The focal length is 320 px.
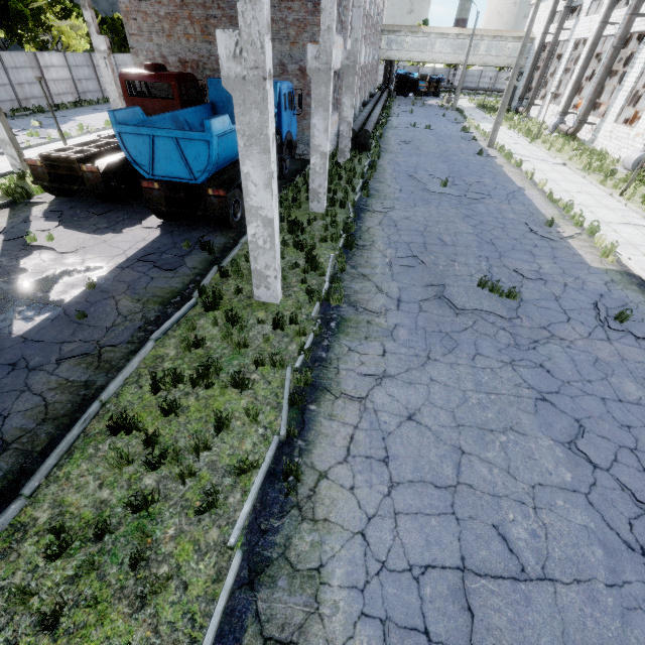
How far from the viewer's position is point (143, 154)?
8.95m

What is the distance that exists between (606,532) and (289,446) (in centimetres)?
439

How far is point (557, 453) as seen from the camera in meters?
5.10

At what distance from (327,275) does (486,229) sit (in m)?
7.09

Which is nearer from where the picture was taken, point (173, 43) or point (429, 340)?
point (429, 340)

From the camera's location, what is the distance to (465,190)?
50.1 feet

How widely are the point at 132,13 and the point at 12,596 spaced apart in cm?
2280

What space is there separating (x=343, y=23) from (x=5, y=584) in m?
24.4

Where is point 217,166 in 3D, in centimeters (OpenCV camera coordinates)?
(-318, -471, 975)

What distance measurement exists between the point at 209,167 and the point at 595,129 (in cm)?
3178

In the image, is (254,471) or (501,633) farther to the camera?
(254,471)

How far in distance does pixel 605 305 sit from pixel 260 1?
990cm

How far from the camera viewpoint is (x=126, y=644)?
3.26 meters

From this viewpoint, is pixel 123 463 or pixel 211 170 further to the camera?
pixel 211 170

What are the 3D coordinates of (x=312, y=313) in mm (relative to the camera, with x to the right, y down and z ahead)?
(-217, -194, 7297)

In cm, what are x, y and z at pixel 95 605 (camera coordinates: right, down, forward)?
(-241, 300, 342)

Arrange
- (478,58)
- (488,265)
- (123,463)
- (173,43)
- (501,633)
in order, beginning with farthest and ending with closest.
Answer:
(478,58)
(173,43)
(488,265)
(123,463)
(501,633)

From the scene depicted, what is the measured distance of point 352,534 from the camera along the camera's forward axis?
4094mm

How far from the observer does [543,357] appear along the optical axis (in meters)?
6.77

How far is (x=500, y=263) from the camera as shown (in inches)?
388

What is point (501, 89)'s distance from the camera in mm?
59625

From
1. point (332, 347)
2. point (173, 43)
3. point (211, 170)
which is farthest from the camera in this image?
point (173, 43)

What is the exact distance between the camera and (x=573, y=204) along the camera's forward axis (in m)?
14.6
